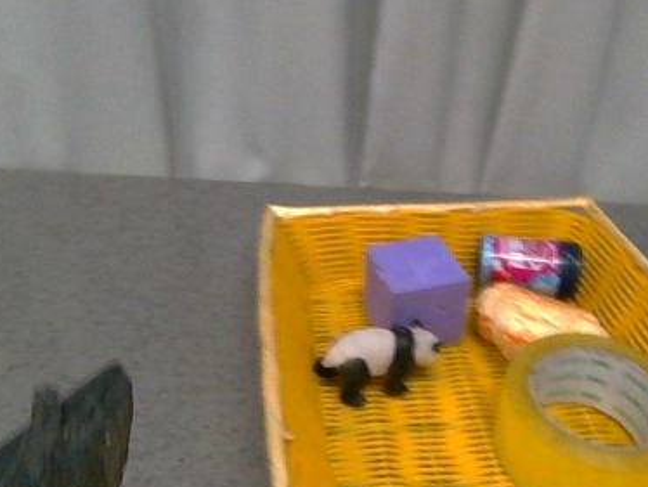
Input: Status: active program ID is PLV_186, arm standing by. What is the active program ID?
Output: PLV_186
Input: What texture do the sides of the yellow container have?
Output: A woven, wicker-like texture
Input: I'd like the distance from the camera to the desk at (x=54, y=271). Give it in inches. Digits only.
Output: 23.1
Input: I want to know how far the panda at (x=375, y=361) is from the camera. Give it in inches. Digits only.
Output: 17.6
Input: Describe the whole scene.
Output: A yellow woven basket sits on a grey surface in front of a pale curtain. Inside it are a toy panda, a purple block, a small can, an orange-brown item and a roll of tape. Part of a dark gripper shows at the lower left.
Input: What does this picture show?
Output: It shows a yellow basket holding several small objects on a grey surface, with a pale curtain behind it.
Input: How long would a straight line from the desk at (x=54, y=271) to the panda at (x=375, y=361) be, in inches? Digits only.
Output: 11.7
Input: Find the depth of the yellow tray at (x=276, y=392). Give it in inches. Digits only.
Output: 14.9
